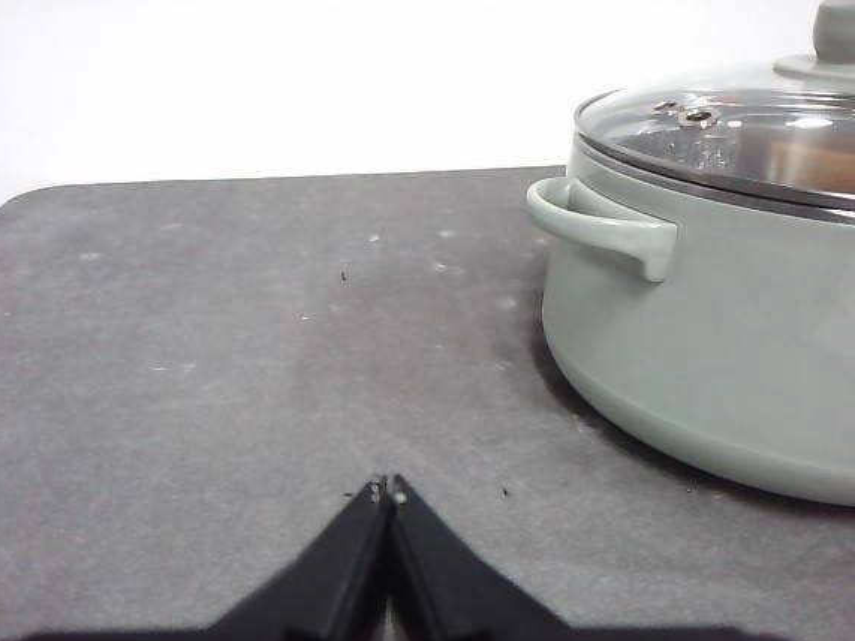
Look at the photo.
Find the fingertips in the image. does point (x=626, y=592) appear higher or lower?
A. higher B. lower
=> B
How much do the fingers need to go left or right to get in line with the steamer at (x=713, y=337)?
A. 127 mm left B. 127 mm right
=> B
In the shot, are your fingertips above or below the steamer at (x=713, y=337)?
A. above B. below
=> B
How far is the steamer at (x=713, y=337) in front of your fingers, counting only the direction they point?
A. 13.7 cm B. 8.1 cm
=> A
